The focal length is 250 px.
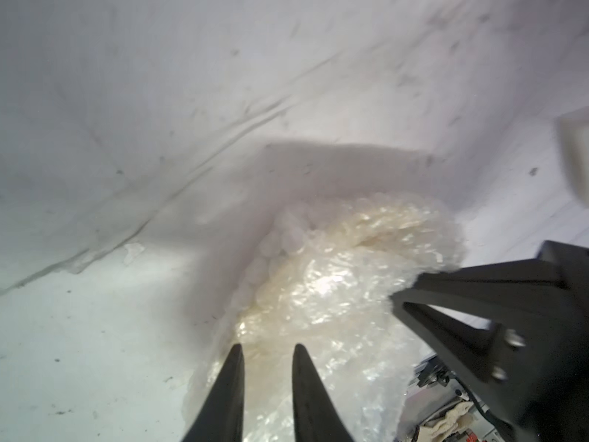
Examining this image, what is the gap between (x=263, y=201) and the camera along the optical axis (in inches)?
3.98

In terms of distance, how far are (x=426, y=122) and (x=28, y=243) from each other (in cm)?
16.1

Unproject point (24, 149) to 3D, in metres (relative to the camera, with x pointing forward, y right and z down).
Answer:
(0.059, -0.071, -0.018)

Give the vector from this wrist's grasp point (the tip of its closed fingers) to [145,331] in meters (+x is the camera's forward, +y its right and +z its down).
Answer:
(0.013, -0.061, -0.002)

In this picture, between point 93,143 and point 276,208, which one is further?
point 276,208

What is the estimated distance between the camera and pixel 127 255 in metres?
0.086

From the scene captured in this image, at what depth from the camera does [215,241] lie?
101 millimetres

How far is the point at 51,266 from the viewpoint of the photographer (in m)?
0.076

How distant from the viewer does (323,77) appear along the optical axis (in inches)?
3.40

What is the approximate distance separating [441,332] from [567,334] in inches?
1.97

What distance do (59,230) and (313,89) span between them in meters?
0.094

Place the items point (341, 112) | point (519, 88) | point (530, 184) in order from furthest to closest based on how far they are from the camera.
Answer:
1. point (530, 184)
2. point (519, 88)
3. point (341, 112)

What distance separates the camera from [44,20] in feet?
0.163

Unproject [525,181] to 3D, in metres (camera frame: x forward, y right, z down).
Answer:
(0.206, 0.177, -0.028)

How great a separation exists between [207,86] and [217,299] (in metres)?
0.089

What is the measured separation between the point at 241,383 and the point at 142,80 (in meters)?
0.092

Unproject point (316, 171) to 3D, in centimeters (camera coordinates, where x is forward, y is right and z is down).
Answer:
(10.5, 0.9, -2.0)

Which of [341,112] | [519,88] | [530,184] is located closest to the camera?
[341,112]

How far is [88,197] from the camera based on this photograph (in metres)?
0.071

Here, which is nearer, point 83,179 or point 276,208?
point 83,179

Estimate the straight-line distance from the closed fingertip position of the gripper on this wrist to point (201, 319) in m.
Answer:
0.047

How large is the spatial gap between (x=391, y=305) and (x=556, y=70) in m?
0.153

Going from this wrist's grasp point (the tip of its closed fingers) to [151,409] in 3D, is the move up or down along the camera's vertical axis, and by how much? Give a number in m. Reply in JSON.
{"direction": "down", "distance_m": 0.056}

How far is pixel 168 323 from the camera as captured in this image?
11.3 centimetres

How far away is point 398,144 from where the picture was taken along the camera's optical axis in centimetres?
12.0

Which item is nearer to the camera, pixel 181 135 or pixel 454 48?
pixel 181 135

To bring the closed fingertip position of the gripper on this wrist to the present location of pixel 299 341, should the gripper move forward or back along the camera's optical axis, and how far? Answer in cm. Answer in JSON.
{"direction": "forward", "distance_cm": 3.6}
